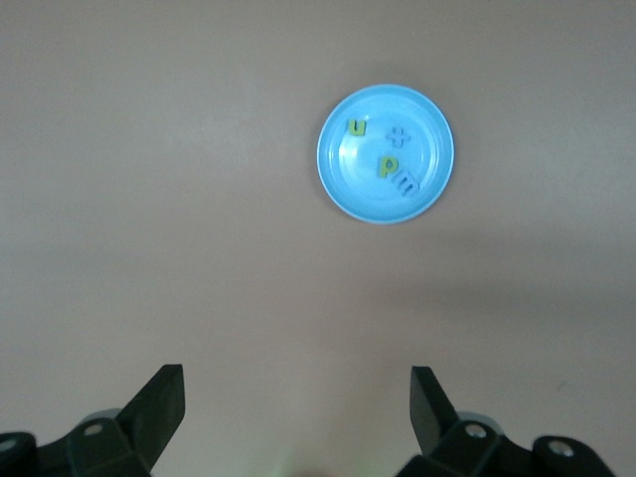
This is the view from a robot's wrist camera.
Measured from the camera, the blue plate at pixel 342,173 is 597 mm away.
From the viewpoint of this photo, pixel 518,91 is 559 mm away.
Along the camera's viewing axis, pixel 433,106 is 551 mm out.
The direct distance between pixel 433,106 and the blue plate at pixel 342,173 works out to 163 mm.
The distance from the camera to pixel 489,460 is 94 mm.
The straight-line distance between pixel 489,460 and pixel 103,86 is 718 mm.
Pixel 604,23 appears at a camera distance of 534 mm.
